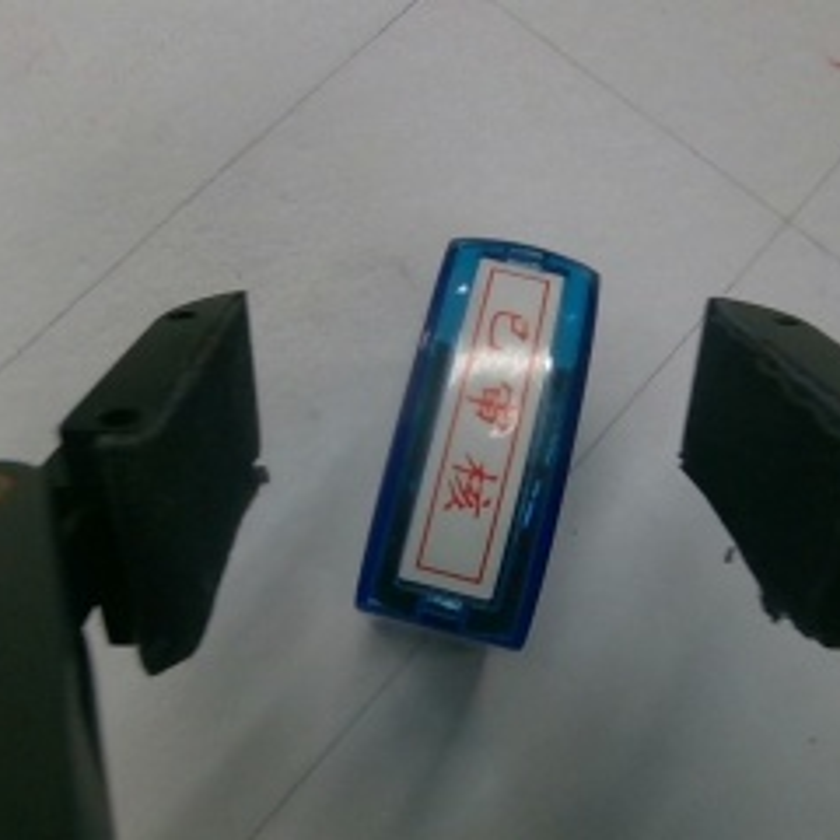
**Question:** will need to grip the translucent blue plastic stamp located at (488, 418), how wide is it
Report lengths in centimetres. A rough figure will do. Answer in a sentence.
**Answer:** Measured across, the translucent blue plastic stamp located at (488, 418) comes to 2 centimetres.

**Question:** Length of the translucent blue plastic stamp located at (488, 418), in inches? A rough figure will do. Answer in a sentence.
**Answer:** Judging from the image, the translucent blue plastic stamp located at (488, 418) is about 2 inches long.

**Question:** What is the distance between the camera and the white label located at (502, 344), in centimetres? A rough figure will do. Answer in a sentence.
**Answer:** The camera sees the white label located at (502, 344) at a depth of 8 centimetres.

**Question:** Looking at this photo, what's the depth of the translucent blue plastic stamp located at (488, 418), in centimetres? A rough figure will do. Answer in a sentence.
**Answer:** The translucent blue plastic stamp located at (488, 418) lies at roughly 8 centimetres from the camera.

